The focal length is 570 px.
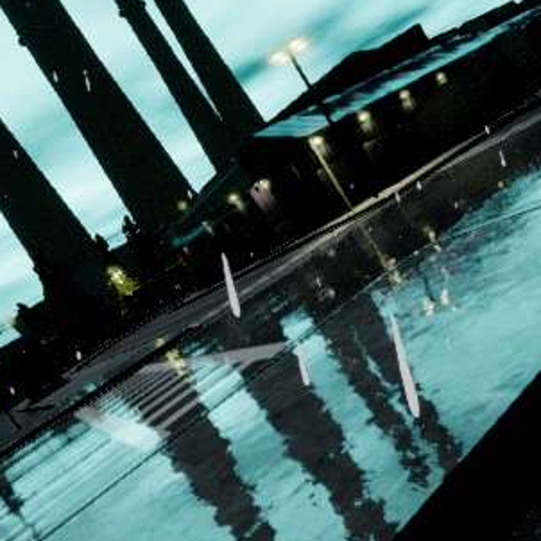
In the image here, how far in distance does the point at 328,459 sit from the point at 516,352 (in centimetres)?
147

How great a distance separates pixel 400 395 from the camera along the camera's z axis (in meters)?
4.14

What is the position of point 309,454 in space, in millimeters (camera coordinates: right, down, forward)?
(309, 1342, 4219)

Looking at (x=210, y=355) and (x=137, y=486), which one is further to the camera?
(x=210, y=355)

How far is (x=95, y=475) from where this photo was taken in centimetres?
958

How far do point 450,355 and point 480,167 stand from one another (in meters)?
15.5

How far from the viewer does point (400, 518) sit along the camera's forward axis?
2.74 meters

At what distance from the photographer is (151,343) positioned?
28798 mm

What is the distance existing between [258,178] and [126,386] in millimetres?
26379

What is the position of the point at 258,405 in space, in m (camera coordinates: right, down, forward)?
(-0.07, 1.46, 6.34)

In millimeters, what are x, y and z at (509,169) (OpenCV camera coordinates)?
(6114, -2586, 13716)

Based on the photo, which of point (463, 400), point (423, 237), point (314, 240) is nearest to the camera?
point (463, 400)

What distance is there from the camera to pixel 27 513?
33.1 feet

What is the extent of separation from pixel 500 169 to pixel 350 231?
10.7 m

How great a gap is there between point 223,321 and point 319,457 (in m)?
17.0

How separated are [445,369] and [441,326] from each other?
984mm

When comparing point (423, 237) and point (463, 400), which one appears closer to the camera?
point (463, 400)

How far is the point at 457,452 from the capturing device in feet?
9.64

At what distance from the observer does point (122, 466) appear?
9003 millimetres

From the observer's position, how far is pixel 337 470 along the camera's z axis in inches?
145

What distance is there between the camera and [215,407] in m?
7.52

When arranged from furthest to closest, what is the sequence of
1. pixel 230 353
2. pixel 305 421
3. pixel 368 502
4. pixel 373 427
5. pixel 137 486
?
1. pixel 230 353
2. pixel 137 486
3. pixel 305 421
4. pixel 373 427
5. pixel 368 502
